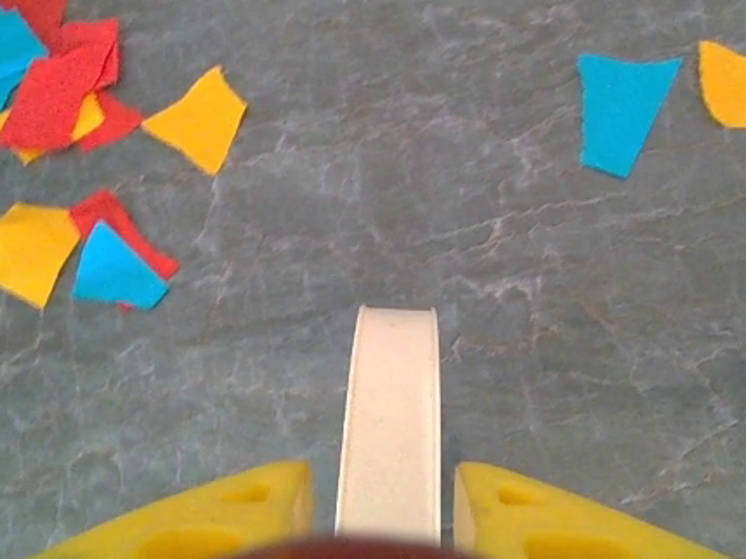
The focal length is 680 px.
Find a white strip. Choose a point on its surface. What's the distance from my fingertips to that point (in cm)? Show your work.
Where the fingertips would meet: pixel (387, 494), depth ≈ 9.3 cm
White strip: pixel (387, 497), depth ≈ 15.0 cm
Forward = object depth − fingertip depth = 15.0 − 9.3 = 5.7 cm
Right of the fingertips ≈ 0.0 cm
Down from the fingertips ≈ 2.2 cm
Straight-line distance = √(forward² + right² + down²) = √(5.7² + 0.0² + 2.2²) = 6.1 cm
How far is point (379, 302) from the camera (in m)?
0.29
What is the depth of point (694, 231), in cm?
28.6
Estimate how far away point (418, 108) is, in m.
0.34
